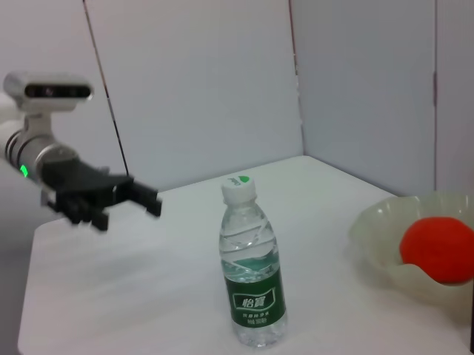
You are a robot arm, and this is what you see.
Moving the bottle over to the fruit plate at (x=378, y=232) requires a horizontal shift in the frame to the right.
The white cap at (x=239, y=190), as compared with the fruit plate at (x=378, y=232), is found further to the left in the image.
